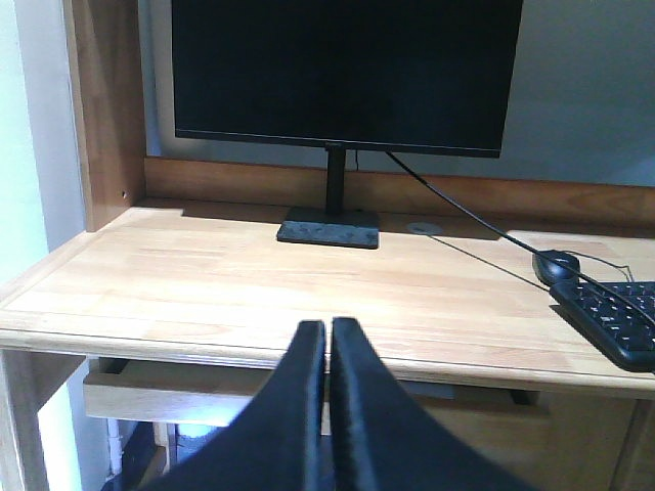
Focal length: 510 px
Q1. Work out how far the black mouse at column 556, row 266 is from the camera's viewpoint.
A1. I'd estimate 760 millimetres.

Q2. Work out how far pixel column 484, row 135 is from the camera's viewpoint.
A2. I'd estimate 859 millimetres.

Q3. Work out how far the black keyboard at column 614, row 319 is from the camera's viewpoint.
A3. I'd estimate 614 millimetres.

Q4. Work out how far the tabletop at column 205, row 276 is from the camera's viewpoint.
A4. I'd estimate 703 millimetres.

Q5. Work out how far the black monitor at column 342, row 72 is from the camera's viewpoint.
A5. I'd estimate 831 millimetres.

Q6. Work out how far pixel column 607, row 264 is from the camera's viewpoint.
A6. I'd estimate 847 millimetres.

